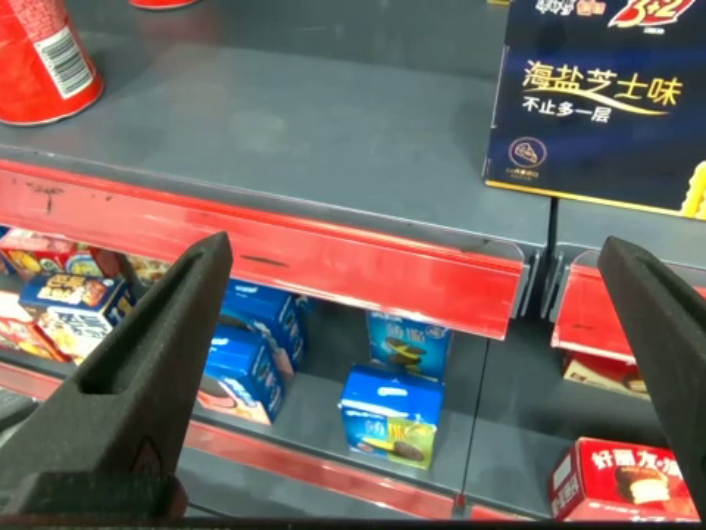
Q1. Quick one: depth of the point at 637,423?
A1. ~55.3 centimeters.

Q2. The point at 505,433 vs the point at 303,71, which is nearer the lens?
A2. The point at 303,71.

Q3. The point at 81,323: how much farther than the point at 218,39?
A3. ~18.7 centimeters.

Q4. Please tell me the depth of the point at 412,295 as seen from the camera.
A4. ~23.6 centimeters.

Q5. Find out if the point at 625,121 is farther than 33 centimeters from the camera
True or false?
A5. False.

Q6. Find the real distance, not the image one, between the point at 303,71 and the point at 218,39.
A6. ~9.1 centimeters.

